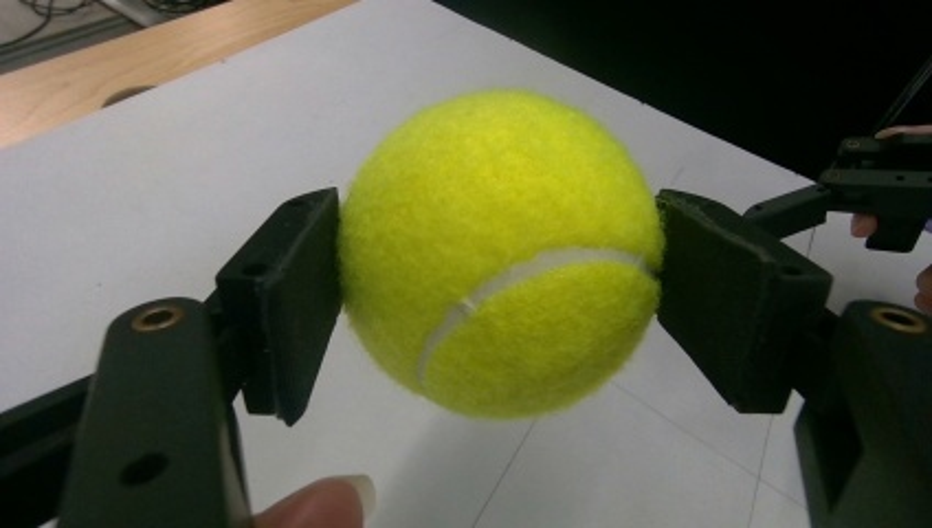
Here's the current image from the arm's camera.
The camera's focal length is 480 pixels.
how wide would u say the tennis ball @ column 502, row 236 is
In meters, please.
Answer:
0.054 meters.
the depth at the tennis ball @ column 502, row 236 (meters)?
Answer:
0.066 meters.
